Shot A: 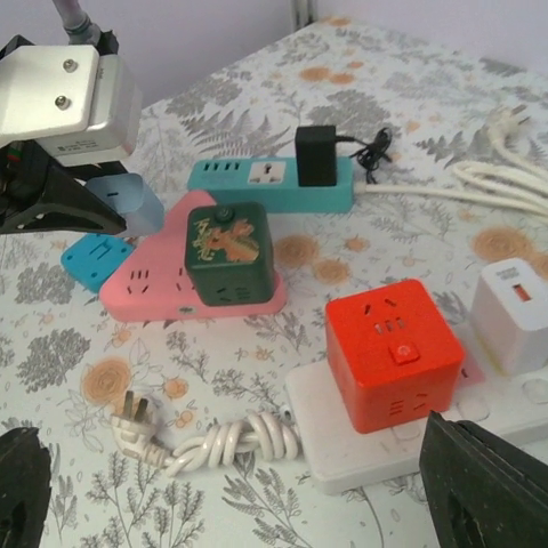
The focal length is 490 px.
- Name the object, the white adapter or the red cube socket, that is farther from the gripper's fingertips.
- The white adapter.
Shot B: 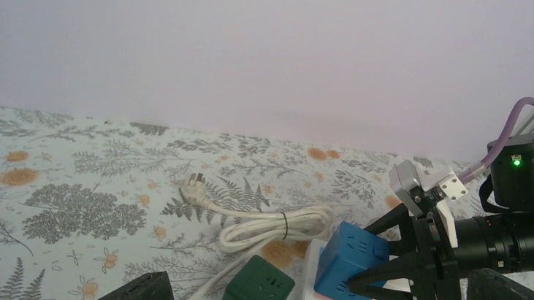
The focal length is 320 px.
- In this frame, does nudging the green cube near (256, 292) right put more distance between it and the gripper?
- Nope.
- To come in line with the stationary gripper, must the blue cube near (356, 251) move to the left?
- Yep.
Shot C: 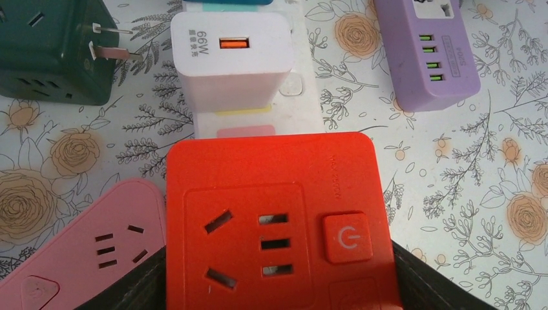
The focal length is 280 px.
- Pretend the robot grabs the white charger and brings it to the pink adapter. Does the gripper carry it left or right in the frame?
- Left.
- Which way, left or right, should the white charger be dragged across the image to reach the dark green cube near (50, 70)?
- Left.
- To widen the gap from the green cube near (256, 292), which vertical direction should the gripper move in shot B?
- Up.
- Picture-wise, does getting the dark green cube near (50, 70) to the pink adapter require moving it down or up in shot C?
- Down.
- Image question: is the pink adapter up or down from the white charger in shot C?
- Down.
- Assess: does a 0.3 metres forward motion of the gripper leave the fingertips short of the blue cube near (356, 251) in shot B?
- Nope.
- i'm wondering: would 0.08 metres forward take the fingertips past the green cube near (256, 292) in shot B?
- Nope.
